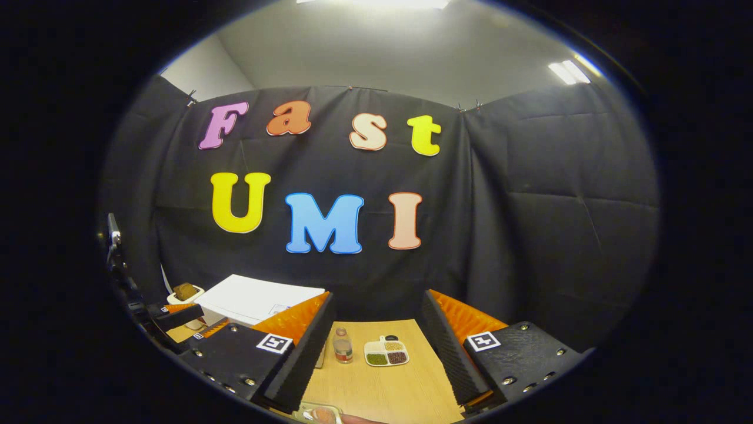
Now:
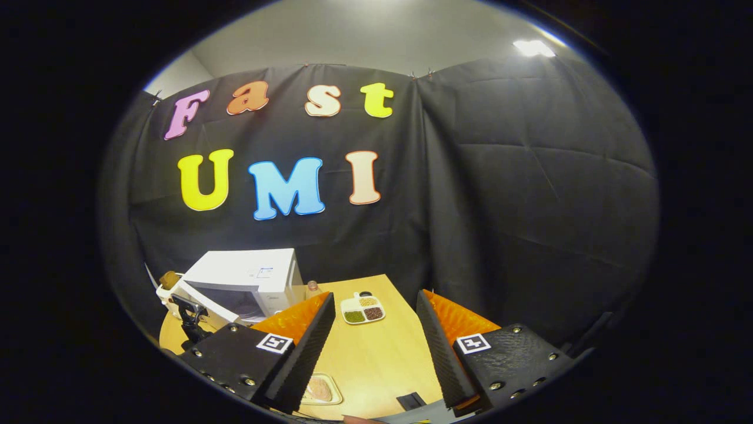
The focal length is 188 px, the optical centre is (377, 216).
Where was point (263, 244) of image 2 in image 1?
[293, 277]
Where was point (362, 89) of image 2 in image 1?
[409, 122]
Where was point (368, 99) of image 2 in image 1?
[415, 134]
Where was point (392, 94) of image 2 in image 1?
[439, 129]
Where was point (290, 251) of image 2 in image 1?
[321, 291]
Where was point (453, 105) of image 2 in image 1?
[504, 145]
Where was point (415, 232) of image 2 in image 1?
[452, 280]
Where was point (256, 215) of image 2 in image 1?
[289, 247]
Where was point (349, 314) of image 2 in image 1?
[372, 356]
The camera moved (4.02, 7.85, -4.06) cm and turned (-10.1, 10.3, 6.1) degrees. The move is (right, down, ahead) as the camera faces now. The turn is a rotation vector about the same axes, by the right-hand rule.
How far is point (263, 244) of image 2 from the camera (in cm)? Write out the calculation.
In image 1: (293, 277)
Lens distortion: too large to triangulate
Estimated depth ≈ 75.2 cm
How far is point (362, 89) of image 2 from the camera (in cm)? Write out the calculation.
In image 1: (409, 122)
Lens distortion: too large to triangulate
Estimated depth ≈ 85.1 cm
